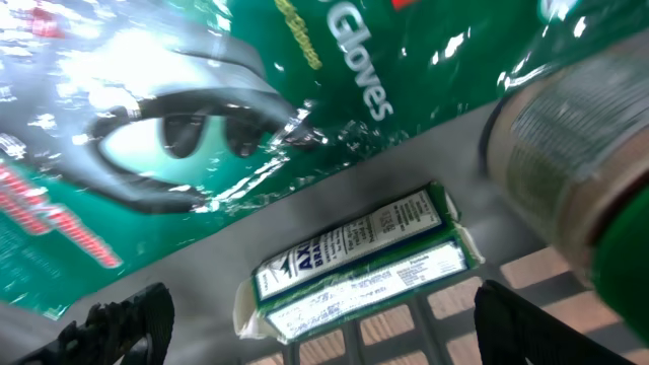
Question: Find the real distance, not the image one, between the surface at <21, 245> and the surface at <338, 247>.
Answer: 12.7 cm

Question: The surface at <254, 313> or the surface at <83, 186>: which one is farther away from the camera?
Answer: The surface at <254, 313>

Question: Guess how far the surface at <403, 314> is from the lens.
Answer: 15.4 cm

